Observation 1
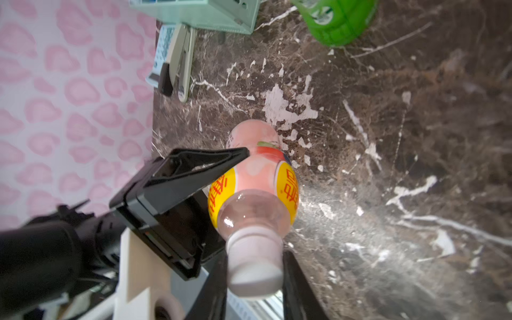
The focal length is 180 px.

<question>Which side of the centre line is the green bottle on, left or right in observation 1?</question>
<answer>right</answer>
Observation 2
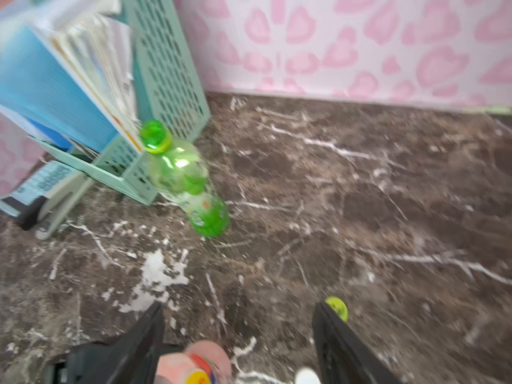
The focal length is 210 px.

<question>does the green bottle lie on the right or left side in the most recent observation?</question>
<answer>left</answer>
